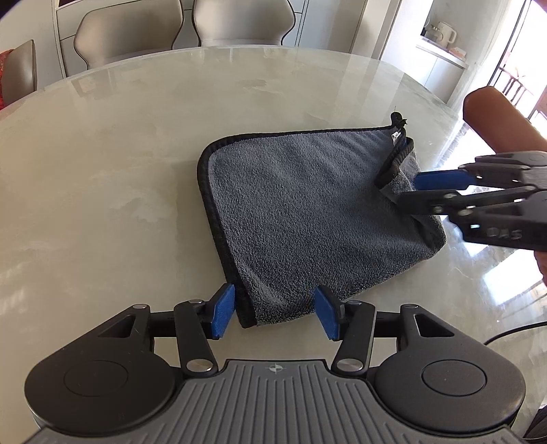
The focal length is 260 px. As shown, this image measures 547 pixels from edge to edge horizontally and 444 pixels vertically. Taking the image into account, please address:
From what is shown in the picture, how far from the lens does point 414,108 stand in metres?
0.453

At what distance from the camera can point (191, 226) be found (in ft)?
0.666

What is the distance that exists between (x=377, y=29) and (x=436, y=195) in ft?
5.057

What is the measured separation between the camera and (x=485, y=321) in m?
0.189

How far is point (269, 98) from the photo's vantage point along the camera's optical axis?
34.4cm

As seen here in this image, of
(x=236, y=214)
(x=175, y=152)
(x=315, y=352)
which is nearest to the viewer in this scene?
(x=315, y=352)

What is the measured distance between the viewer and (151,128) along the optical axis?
0.271 meters

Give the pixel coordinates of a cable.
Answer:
[513,331]

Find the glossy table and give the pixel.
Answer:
[102,170]

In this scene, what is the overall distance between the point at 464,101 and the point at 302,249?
1.114m

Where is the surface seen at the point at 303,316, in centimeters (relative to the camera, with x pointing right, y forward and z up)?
(1.9, 17.7, -6.3)

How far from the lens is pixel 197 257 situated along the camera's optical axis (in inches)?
7.43

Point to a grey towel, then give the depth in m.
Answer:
[307,212], 0.207 m

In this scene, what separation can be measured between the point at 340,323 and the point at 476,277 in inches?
9.31

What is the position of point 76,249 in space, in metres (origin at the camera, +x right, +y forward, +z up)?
(-0.173, 0.170, -0.018)

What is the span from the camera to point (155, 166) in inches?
9.26

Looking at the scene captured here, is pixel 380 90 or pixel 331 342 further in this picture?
pixel 380 90

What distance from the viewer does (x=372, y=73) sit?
0.536 metres

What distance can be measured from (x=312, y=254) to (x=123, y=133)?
266 mm

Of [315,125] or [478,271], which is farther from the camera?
[315,125]
